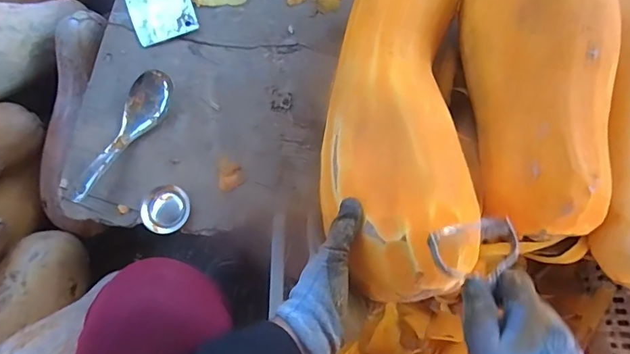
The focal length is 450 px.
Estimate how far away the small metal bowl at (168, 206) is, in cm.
56.6
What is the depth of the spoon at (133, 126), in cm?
56.7
